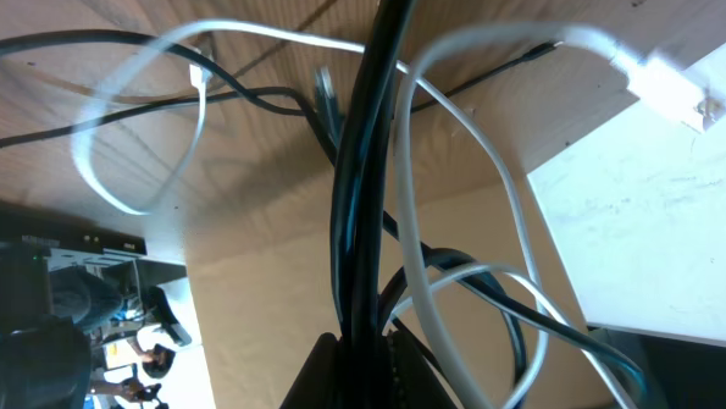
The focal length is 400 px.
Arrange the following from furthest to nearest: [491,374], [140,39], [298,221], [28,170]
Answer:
[491,374] → [298,221] → [28,170] → [140,39]

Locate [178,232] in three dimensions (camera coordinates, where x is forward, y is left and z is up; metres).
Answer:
(0.570, 0.268, -0.041)

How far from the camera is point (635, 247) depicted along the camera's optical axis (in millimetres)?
685

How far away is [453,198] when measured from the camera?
908 millimetres

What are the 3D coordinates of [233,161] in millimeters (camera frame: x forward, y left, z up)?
(370, 122, 40)

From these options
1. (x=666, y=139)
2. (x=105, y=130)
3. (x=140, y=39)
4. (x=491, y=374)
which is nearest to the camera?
(x=140, y=39)

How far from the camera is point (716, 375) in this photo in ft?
2.093

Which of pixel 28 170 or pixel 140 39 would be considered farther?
pixel 28 170

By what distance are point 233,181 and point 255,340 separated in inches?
20.63

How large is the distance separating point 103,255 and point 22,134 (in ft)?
0.875

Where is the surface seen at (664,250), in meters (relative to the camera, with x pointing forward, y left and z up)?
(0.630, -0.479, -0.074)

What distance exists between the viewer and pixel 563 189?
0.819 meters

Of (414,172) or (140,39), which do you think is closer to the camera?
(140,39)

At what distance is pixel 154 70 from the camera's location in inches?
8.38

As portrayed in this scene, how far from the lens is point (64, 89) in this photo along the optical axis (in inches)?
8.11

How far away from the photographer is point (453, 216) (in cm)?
89.8

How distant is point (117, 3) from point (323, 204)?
19.77 inches

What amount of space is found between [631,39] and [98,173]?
0.478 m

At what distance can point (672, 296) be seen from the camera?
0.640 m

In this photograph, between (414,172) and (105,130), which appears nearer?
(105,130)

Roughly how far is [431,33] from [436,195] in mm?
605

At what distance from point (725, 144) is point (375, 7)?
0.532 metres

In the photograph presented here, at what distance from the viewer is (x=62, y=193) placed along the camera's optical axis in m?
0.332
